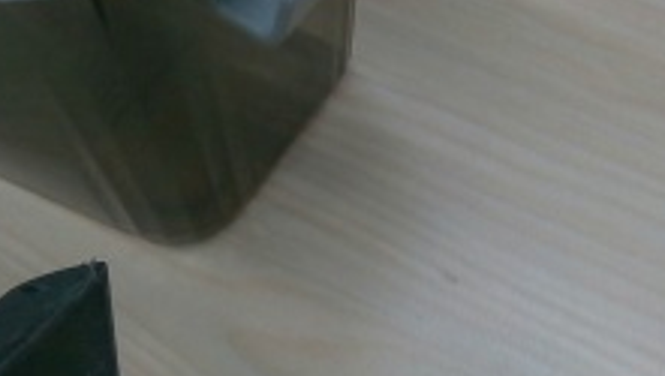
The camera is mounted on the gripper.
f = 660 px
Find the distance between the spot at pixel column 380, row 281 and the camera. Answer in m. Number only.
0.221

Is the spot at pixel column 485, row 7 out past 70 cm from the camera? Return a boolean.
False

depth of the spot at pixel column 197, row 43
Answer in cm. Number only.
17.0

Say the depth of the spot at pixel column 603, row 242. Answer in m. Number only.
0.226

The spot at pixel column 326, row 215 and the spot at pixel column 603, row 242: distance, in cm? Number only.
9.9

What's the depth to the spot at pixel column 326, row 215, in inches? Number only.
9.4

